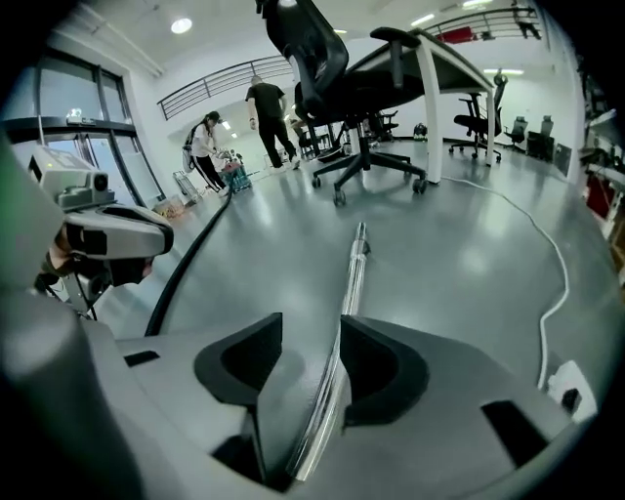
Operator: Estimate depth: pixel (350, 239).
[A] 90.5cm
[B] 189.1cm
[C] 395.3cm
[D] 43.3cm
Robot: D
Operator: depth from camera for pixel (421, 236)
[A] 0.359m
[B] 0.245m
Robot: A
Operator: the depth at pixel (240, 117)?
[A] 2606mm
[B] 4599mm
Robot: B
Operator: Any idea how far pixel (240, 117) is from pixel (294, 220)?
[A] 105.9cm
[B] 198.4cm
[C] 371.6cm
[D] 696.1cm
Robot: D
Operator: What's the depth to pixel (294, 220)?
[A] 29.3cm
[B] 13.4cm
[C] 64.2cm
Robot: C
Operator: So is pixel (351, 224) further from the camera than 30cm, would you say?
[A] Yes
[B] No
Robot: A
